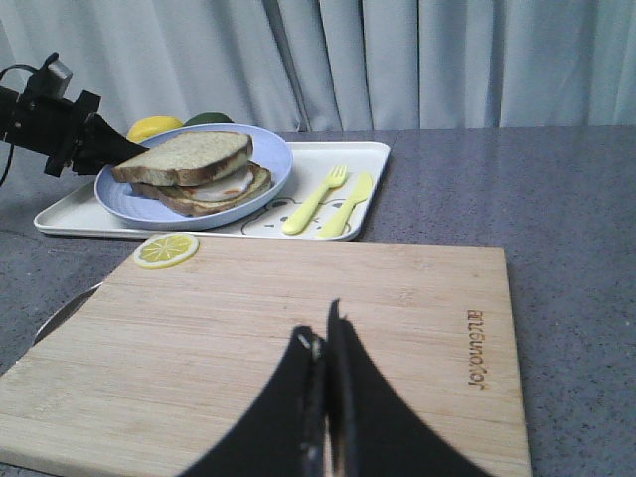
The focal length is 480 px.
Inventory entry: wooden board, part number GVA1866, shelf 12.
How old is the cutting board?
Can't tell from a photo.
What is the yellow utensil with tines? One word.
Fork
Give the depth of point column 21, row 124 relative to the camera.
20.5 inches.
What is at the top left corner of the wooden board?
It is a yellow lemon slice.
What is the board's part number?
The board's part number is GVA1866.
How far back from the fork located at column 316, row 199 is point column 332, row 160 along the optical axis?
4.6 inches behind.
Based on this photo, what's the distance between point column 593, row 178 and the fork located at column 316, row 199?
That's roughly 11.5 inches.
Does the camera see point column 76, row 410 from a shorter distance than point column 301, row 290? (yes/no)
Yes
